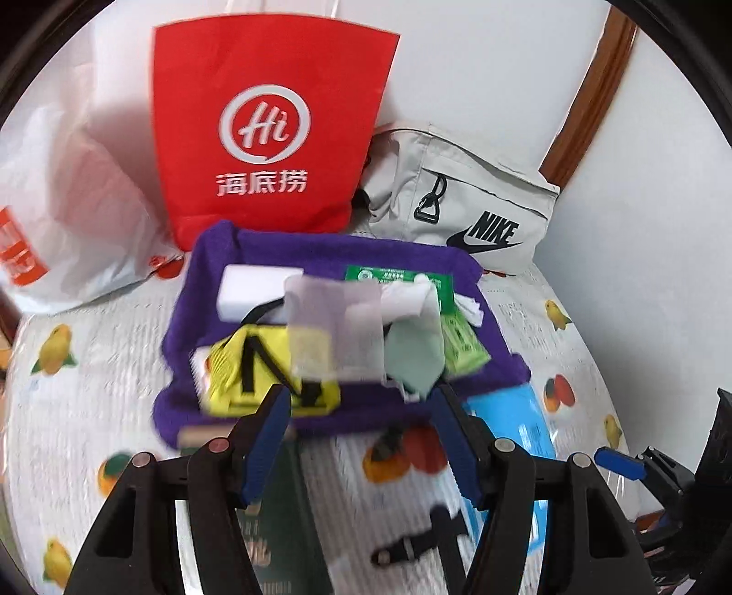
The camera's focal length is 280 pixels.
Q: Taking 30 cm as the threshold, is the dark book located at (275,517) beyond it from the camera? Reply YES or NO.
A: NO
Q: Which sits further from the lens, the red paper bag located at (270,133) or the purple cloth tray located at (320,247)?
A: the purple cloth tray
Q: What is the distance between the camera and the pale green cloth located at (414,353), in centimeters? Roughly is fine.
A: 26 cm
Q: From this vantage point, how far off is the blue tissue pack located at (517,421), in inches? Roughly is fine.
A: 8 in
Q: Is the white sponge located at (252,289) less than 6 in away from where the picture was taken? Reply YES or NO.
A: NO
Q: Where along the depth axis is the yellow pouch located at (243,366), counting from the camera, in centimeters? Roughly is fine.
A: 20 cm
